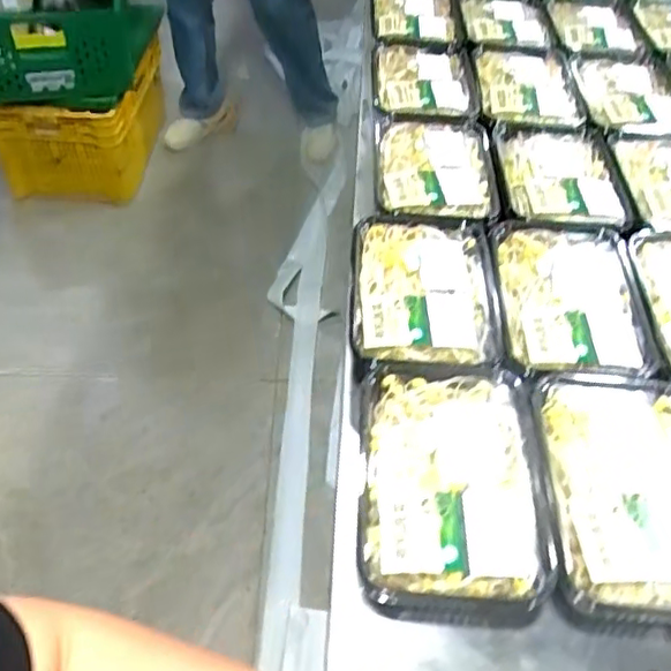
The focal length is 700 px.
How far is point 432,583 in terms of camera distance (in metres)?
0.422

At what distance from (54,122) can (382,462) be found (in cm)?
153.5

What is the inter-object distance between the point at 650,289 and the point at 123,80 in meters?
1.367

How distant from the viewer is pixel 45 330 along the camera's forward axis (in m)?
1.703

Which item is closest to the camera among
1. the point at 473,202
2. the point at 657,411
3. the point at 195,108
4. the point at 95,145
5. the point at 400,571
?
the point at 400,571

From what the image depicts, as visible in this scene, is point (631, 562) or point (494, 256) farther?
point (494, 256)

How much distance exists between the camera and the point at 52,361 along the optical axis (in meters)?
1.637

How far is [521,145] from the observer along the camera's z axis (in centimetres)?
74.7

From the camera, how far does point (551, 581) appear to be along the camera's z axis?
16.74 inches

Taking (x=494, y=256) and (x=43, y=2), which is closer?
(x=494, y=256)

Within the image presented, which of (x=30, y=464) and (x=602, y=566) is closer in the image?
(x=602, y=566)

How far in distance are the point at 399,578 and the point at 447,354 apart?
7.41 inches

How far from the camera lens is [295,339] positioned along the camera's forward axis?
5.355 feet

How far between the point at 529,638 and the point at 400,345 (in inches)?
8.90

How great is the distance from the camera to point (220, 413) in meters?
1.498

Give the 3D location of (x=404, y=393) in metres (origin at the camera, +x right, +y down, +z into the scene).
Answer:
(0.051, 0.043, 0.519)

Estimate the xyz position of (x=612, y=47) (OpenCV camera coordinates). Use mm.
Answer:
(354, -367, 889)

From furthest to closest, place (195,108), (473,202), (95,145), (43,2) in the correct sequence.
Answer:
(195,108) → (95,145) → (43,2) → (473,202)

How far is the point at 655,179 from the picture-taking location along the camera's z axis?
0.706m

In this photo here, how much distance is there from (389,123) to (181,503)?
0.905m

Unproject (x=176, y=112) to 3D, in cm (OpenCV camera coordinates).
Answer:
(-48.3, -68.0, 212.1)

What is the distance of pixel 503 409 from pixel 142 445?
3.571 ft

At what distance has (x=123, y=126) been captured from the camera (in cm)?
168.9
